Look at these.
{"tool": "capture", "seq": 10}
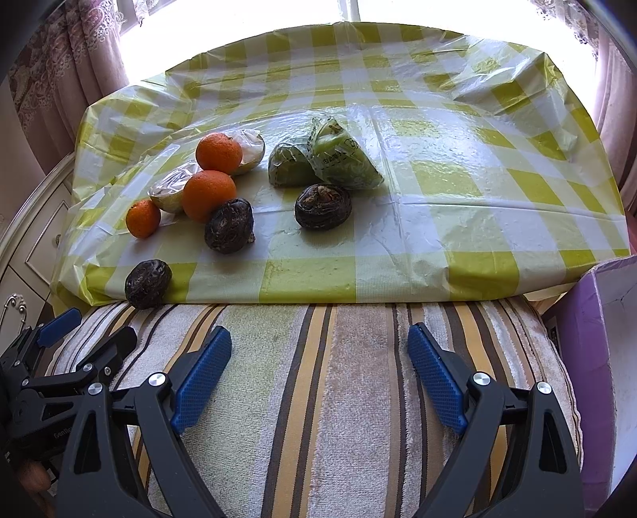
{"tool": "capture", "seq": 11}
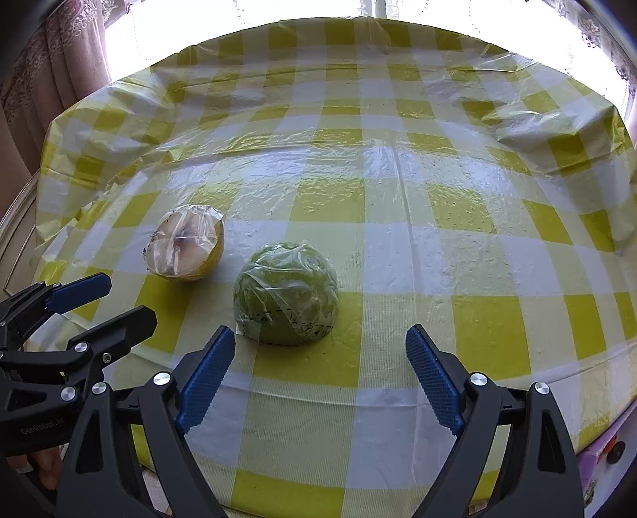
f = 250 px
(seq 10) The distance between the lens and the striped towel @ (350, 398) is 8.4 centimetres.
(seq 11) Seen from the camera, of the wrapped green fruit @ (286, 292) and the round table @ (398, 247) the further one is the round table.
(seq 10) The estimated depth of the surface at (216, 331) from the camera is 10.2 centimetres.
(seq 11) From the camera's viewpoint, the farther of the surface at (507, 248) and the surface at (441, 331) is the surface at (507, 248).
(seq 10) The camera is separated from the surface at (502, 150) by 21.0 centimetres.
